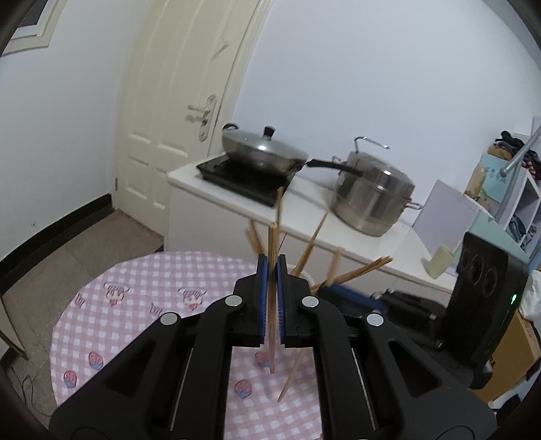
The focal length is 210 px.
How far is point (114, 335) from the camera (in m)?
0.208
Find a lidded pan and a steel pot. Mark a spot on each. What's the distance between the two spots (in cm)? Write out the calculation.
Lidded pan: pixel (260, 152), depth: about 59.5 cm
Steel pot: pixel (372, 196), depth: about 60.1 cm
Difference in the image plane: about 36.7 cm
Depth difference = 60.1 - 59.5 = 0.6 cm
Straight-line distance = sqrt(difference in the image plane^2 + depth difference^2) = sqrt(36.7^2 + 0.6^2) = 36.7 cm
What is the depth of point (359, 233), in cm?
65.7
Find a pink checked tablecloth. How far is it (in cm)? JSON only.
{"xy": [142, 305], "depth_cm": 28.2}
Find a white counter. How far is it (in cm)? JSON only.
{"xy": [304, 210], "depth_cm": 67.2}
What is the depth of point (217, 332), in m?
0.061
